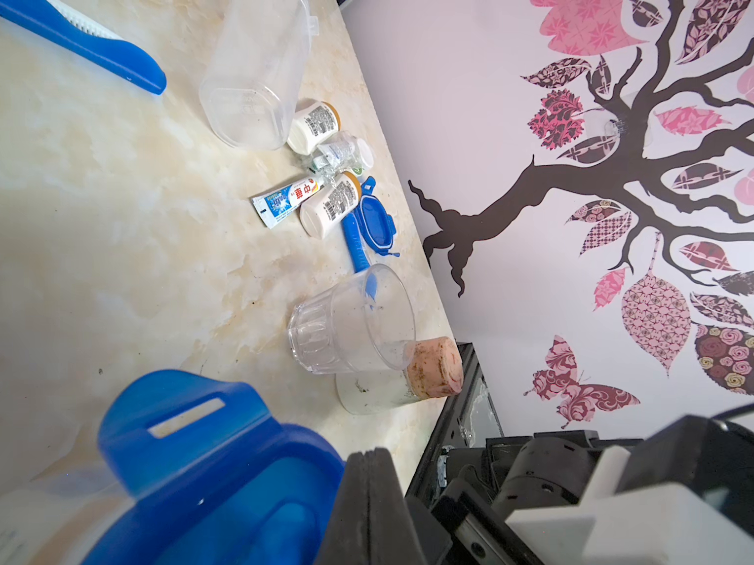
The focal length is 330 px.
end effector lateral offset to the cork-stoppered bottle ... Right by 5.9 centimeters.
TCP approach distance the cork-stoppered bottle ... 16.1 centimeters.
